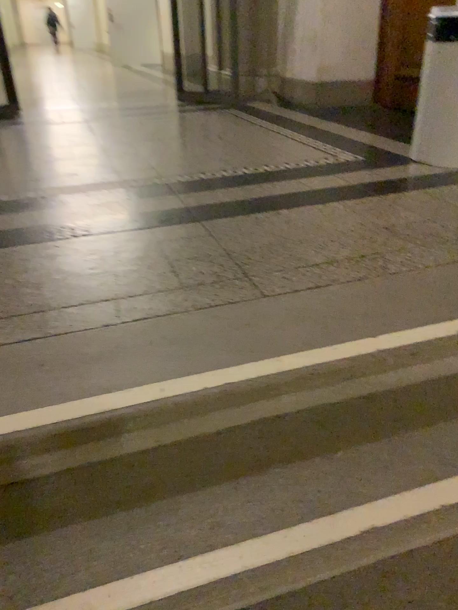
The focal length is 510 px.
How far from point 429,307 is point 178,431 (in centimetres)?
72

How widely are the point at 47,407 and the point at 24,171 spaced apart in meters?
2.21

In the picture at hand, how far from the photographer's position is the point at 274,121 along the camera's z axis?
408 centimetres

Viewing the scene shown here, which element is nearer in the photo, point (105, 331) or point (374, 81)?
point (105, 331)

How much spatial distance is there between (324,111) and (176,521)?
4.10 m

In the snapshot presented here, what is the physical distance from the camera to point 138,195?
7.64 ft

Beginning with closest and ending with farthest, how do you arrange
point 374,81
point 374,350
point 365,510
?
point 365,510
point 374,350
point 374,81

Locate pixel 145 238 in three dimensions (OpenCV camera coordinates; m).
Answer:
(-0.30, -0.22, 1.85)

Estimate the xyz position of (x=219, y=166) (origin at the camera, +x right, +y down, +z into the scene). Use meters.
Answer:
(-0.05, -0.72, 2.75)

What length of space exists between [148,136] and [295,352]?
289 centimetres

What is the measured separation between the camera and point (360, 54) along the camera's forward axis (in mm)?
4441

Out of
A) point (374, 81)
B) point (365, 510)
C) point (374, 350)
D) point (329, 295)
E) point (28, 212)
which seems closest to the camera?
point (365, 510)

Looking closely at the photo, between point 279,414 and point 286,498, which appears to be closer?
point 286,498

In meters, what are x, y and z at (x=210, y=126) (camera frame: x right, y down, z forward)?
(-0.14, -1.34, 3.93)

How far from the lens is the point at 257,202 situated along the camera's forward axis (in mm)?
2197

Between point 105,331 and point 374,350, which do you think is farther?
point 105,331

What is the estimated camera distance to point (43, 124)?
427 cm

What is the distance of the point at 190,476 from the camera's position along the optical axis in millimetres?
1055

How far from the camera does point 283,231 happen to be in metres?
1.88

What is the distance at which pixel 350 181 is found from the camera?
7.95 feet

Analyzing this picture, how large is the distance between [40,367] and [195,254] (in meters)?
0.70

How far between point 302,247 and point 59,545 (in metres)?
1.16

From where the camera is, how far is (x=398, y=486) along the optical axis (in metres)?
1.02
